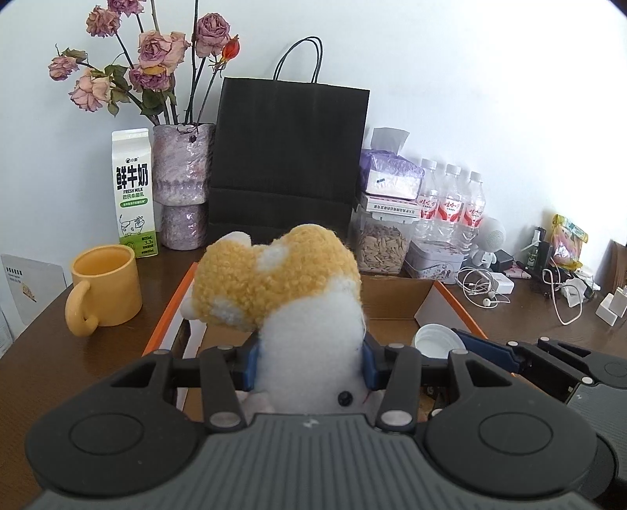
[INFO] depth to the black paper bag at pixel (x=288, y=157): 0.472 m
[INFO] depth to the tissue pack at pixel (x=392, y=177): 0.462 m
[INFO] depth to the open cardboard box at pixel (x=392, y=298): 0.397 m
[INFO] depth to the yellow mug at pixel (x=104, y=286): 0.285 m
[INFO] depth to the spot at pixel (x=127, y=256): 0.343 m
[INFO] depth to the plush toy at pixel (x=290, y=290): 0.130 m
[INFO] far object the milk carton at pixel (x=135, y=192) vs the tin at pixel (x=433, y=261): the tin
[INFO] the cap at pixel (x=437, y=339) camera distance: 0.172 m
